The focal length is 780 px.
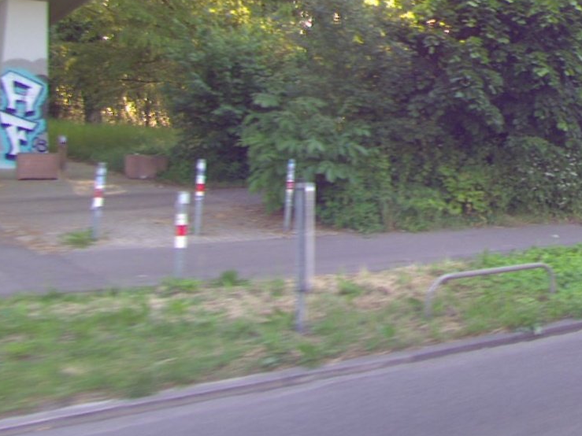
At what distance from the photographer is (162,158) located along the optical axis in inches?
708

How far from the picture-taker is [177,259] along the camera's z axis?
8.91 m

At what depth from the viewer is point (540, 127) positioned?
40.2 ft

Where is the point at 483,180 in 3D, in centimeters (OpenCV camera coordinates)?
(297, -53, 1184)

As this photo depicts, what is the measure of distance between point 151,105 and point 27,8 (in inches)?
371

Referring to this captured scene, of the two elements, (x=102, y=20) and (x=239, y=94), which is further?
(x=102, y=20)

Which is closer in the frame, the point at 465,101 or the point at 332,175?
the point at 332,175

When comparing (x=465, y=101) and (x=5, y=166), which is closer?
(x=465, y=101)

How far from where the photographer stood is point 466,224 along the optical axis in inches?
456

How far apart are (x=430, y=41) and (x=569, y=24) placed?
2433 mm

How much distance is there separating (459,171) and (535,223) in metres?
1.52

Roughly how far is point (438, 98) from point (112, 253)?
5390 millimetres

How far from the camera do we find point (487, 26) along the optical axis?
1222cm

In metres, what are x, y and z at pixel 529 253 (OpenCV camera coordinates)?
(2.69, 0.42, 8.62)

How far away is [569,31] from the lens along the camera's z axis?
12.2m

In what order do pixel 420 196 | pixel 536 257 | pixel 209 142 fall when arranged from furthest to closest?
1. pixel 209 142
2. pixel 420 196
3. pixel 536 257

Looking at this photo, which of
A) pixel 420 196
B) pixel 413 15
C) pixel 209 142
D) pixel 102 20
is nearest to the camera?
pixel 420 196

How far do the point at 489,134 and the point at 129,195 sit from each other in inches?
250

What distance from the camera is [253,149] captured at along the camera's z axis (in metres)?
11.8

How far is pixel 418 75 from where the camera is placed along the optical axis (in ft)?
39.9

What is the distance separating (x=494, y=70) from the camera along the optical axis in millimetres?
11405

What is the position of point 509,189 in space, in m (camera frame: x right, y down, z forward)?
(3.50, -0.42, 12.23)

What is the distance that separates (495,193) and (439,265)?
425 centimetres
